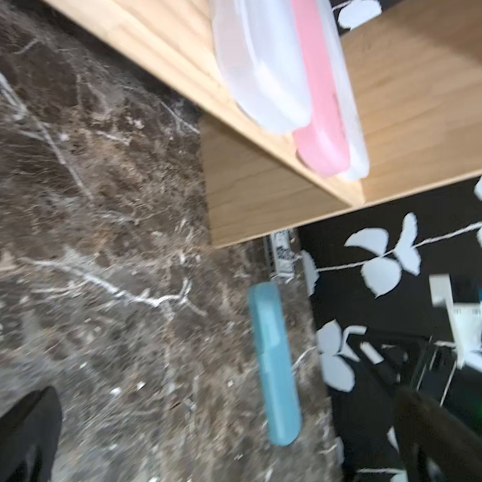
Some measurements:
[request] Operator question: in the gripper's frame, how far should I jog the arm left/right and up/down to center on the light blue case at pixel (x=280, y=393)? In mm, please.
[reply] Go 68 mm right and 348 mm down.
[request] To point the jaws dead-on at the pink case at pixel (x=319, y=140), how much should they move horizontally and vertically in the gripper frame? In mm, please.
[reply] It's 56 mm right and 32 mm up in the gripper's frame.
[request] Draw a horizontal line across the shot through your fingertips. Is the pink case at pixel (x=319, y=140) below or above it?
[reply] In the shot, the pink case at pixel (x=319, y=140) is above the fingertips.
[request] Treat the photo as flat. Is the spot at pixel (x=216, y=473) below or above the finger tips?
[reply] In the photo, the spot at pixel (x=216, y=473) is below the finger tips.
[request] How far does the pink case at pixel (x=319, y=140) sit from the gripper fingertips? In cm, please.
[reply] The gap is 16.4 cm.
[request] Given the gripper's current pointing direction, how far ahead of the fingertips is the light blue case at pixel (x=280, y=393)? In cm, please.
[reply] Something like 26.6 cm.
